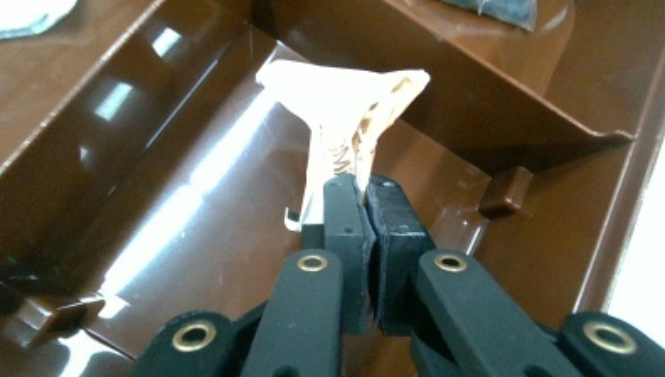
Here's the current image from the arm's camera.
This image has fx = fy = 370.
Using depth, how far is the spot at pixel (457, 165) from the spot at pixel (261, 266)? Use centimeters. Answer: 8.6
Measure the spot at pixel (505, 184) to the spot at pixel (522, 258), straight line. Use centimeters. Answer: 3.2
Is the spot at pixel (522, 258) farther from the camera than the spot at pixel (457, 165), or is it the other way around? Answer: spot at pixel (457, 165)
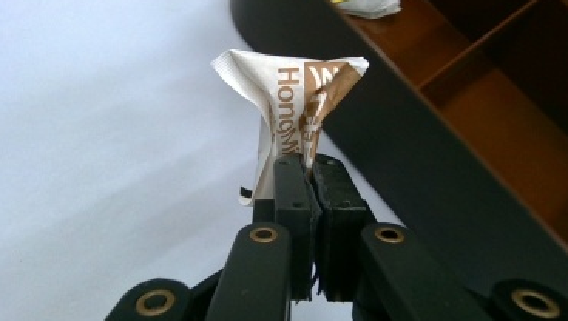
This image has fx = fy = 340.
Using depth, how far is the spot at pixel (480, 235) from the spot at pixel (124, 162)? Use centimeters. Answer: 14.9
Measure the spot at pixel (448, 224) to the spot at pixel (368, 16), straight line. Use centimeters. Answer: 13.2
Is the spot at pixel (480, 235) farther from the camera than the spot at pixel (27, 84), or is it the other way around? Answer: spot at pixel (27, 84)
